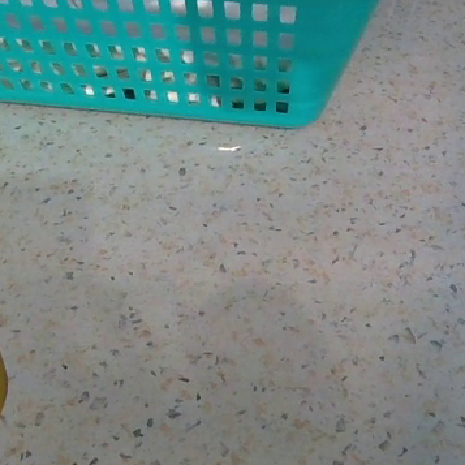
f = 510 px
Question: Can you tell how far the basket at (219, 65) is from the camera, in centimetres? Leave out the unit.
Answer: 22.4

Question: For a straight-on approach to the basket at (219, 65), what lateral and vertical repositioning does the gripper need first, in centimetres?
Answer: 1.5 left and 1.7 up

